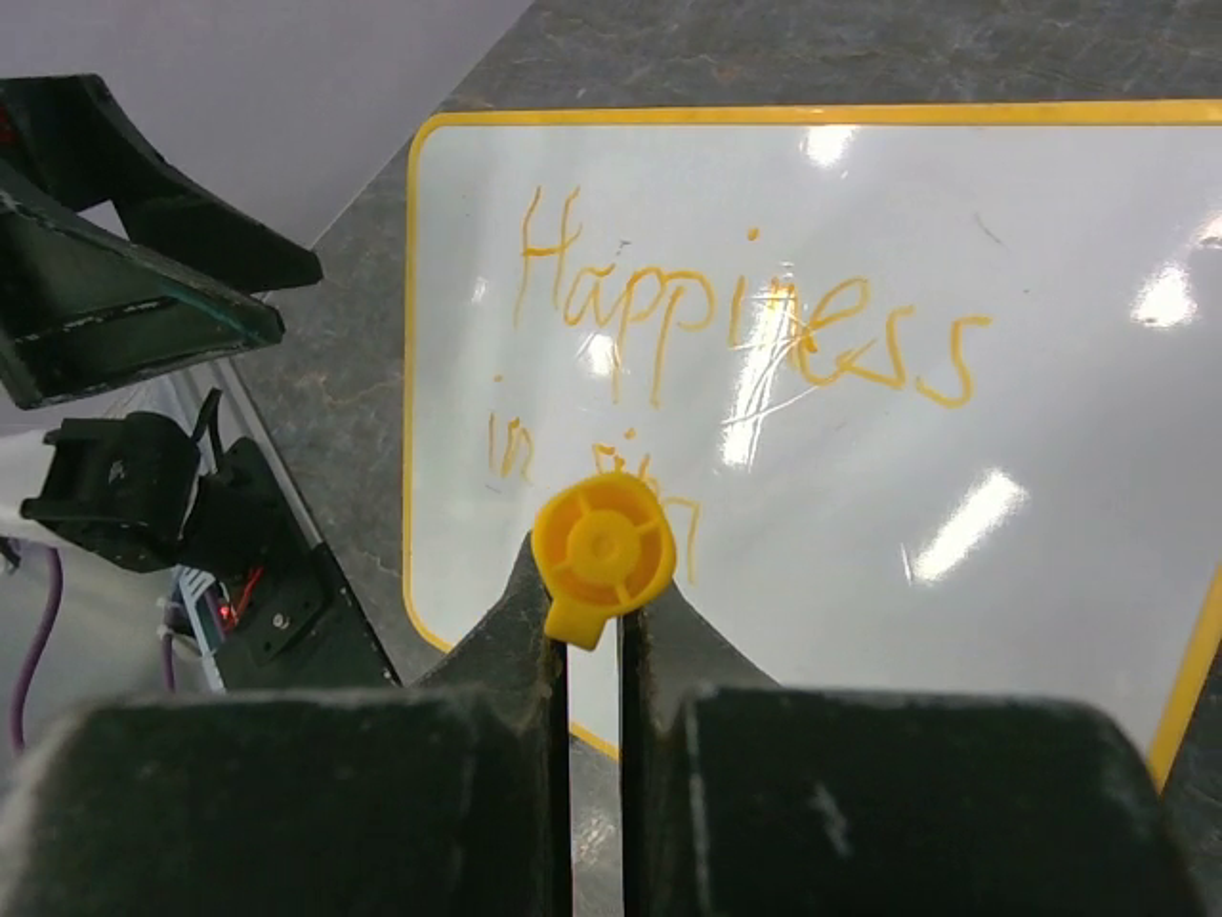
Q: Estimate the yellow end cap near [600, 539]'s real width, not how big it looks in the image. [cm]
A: 1.6 centimetres
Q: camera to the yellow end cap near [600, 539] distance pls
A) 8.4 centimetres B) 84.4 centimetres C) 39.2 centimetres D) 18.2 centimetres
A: A
